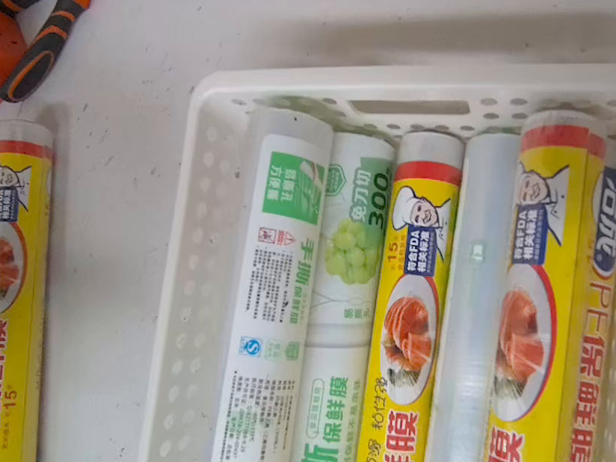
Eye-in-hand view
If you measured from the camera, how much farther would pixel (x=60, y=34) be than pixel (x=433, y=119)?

Approximately 7.6 in

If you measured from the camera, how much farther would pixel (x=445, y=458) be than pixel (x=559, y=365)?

Approximately 1.7 in

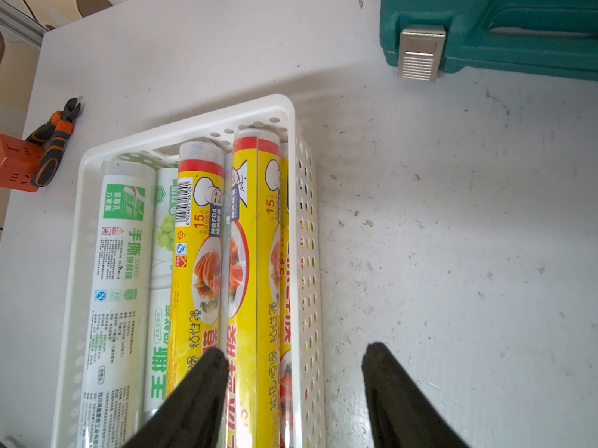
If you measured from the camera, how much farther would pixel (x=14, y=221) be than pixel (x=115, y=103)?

Approximately 2.4 in

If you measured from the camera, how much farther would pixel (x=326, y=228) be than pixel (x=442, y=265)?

Approximately 1.4 in

